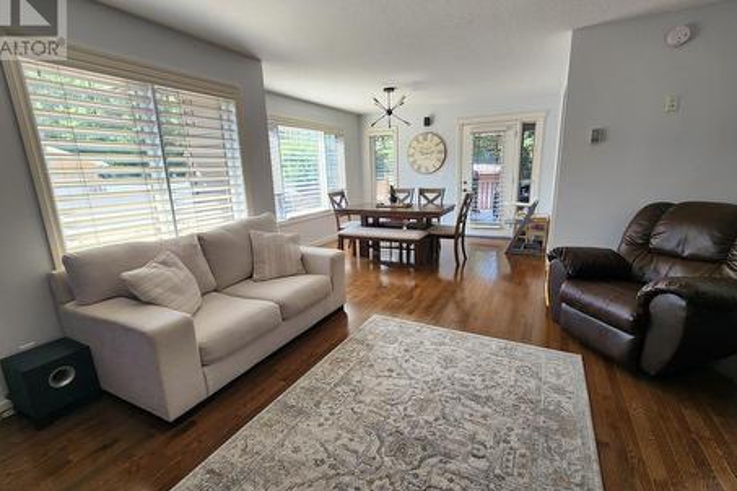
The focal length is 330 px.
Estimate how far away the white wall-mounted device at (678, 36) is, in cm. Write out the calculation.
Endpoints: (665, 42), (694, 28)
Physical span ≈ 24.5 cm
Span in the image = sqrt((694 - 665)^2 + (42 - 28)^2) = 32 px
Depth = focal length * physical span / span in the image = 330 * 24.5 / 32 = 252.7 cm
